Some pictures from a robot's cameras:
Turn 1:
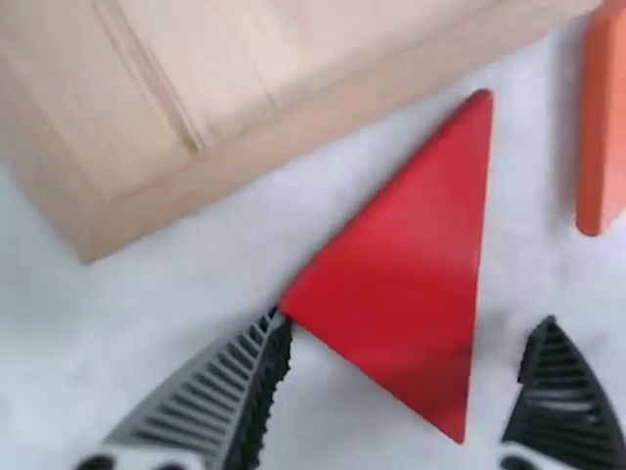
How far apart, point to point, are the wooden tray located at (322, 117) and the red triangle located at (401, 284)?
Approx. 4.8 centimeters

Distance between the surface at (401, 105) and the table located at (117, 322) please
Approx. 9.4 centimeters

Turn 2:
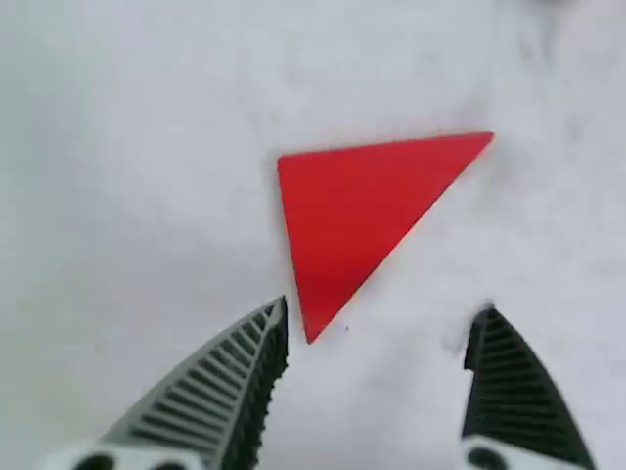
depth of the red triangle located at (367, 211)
Approx. 14.8 centimeters

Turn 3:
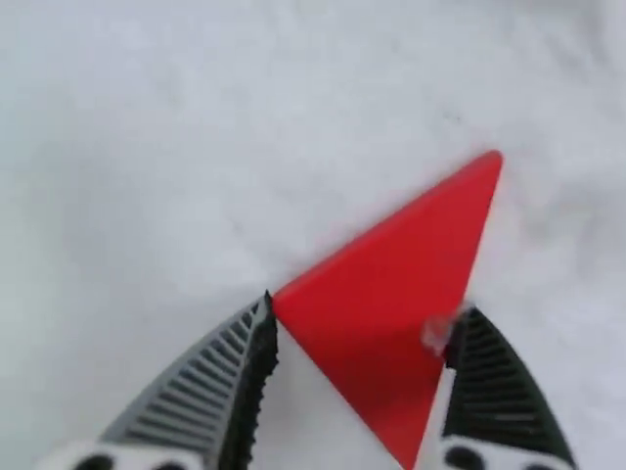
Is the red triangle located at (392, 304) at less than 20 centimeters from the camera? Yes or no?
Yes

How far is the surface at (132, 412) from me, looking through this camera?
Approx. 8.5 centimeters

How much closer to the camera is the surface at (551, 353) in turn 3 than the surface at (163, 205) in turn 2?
3.8 centimeters

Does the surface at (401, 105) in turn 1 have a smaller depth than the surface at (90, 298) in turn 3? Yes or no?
Yes

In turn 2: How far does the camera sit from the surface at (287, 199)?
Approx. 15.0 centimeters

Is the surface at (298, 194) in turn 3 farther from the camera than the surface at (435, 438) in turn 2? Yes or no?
No

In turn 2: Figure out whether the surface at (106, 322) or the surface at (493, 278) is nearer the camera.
The surface at (493, 278)

